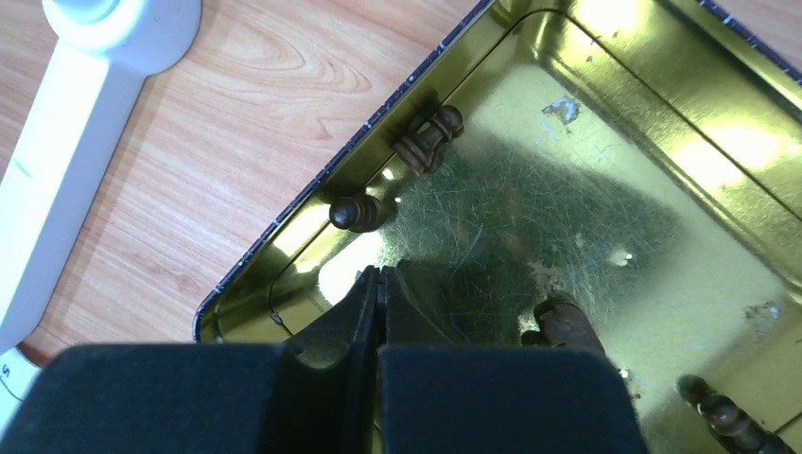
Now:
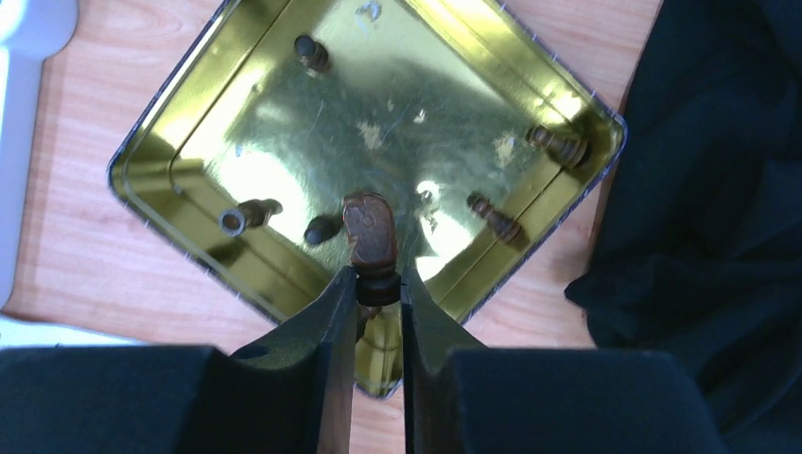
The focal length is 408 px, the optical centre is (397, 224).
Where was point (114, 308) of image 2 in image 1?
hidden
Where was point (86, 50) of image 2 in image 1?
[193, 73]
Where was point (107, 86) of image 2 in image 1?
[202, 117]
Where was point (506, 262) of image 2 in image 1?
out of view
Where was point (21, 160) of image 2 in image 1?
[90, 181]
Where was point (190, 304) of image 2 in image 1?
hidden
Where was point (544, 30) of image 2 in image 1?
out of view
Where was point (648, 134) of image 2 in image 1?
out of view
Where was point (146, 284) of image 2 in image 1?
hidden
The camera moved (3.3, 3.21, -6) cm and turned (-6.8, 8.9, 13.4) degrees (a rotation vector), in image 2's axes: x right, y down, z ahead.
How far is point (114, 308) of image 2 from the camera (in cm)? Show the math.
Same point in image 1: hidden, so can't triangulate
Estimated depth ≈ 24.7 cm
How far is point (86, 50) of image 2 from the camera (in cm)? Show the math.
Same point in image 1: (193, 73)
Lens distortion: small
Corrected for the turn = (193, 73) rotated by (6.8, -8.9, -13.4) degrees = (52, 65)
Disparity in x = 52 − 86 = -34 px
Pixels from centre = 52 − 397 = -345 px
Depth = (focal length × move right − pixels from centre × move ahead) ÷ disparity = (408 × 3.3 − (-345) × (-6)) ÷ (-34) = (1346.4 − 2070) ÷ (-34) = -723.6 ÷ (-34) = 21.3 cm
